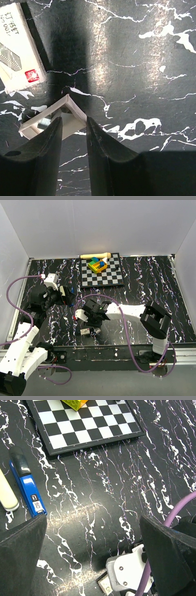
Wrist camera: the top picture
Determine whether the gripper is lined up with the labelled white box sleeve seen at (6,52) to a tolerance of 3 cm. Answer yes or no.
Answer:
no
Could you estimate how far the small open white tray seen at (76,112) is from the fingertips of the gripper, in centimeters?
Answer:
1 cm
